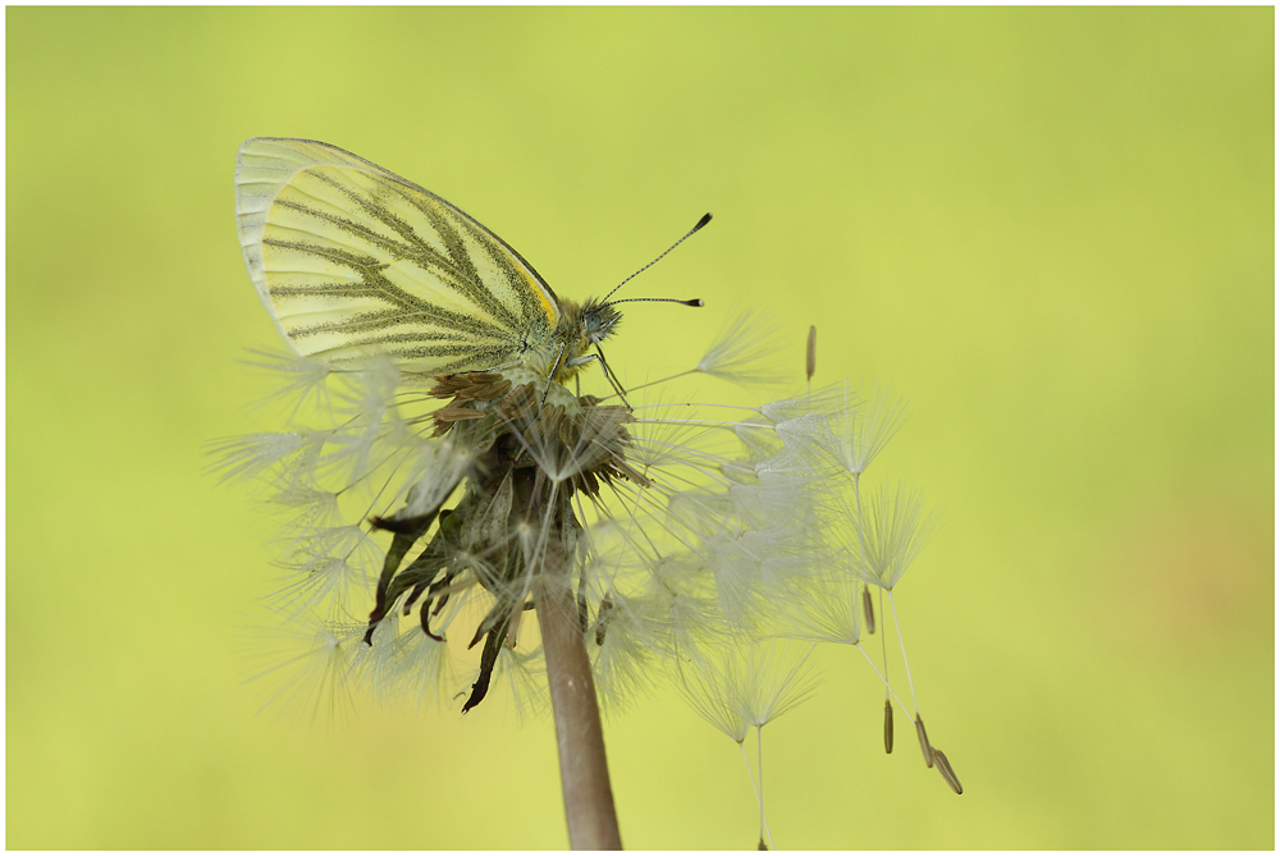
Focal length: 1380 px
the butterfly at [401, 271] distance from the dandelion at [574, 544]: 0.8 inches
